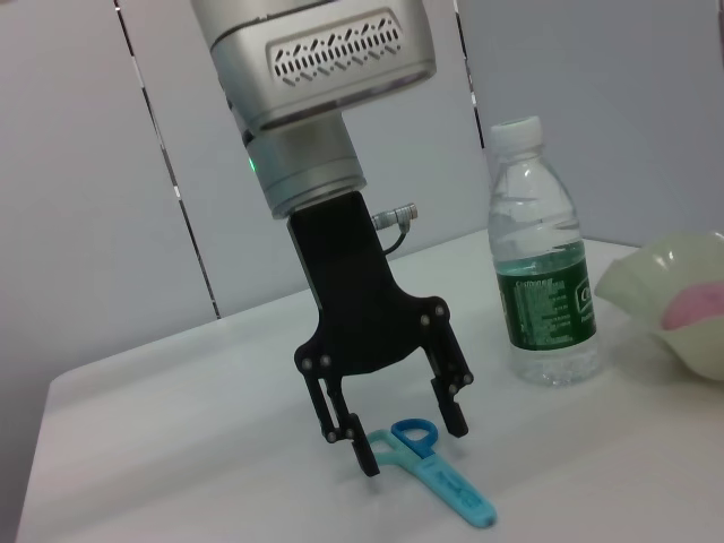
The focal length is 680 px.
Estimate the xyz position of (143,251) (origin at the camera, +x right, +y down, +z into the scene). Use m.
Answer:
(-0.267, -0.025, 0.810)

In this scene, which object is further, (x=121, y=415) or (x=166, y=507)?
(x=121, y=415)

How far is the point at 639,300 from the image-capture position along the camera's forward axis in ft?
1.581

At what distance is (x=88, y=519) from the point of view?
1.462ft

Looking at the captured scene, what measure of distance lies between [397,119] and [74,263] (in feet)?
1.402

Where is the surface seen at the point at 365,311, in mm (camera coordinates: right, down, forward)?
(-2, 20, 351)

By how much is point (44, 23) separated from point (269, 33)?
573 millimetres

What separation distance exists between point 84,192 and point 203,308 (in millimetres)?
190

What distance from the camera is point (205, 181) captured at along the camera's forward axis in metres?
0.818

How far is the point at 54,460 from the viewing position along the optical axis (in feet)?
1.798

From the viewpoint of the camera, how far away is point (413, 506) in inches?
14.78

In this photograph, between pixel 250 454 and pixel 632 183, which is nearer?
pixel 250 454

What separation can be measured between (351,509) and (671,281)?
0.294 meters

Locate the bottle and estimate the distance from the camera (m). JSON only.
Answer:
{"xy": [543, 303], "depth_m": 0.446}

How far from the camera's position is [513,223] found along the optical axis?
443mm

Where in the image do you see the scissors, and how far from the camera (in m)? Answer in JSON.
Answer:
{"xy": [455, 490], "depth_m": 0.369}

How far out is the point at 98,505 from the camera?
0.461 metres

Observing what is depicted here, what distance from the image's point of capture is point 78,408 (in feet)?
2.131
